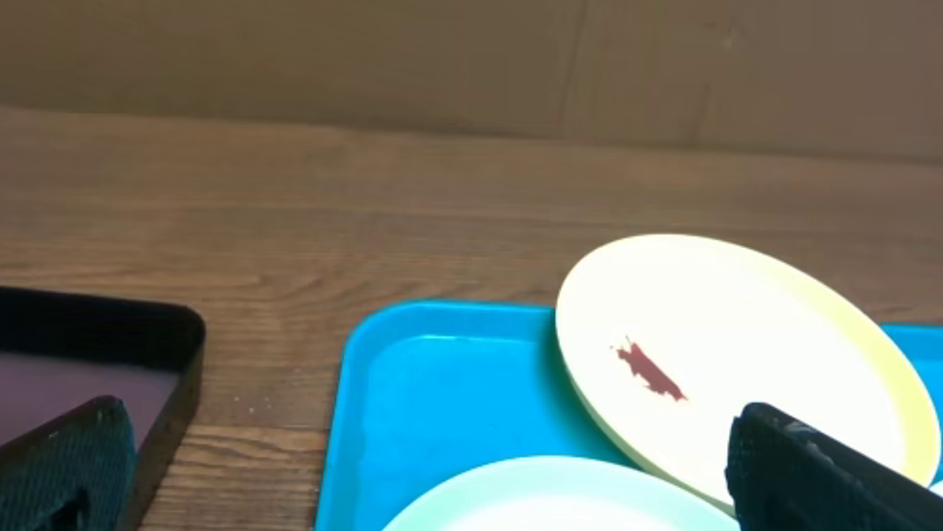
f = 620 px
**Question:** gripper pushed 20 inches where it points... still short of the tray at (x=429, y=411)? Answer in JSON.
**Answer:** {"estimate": false}

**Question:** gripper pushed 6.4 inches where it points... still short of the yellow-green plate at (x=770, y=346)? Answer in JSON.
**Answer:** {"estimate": true}

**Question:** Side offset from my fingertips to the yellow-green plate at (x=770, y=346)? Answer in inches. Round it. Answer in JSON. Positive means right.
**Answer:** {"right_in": 8}

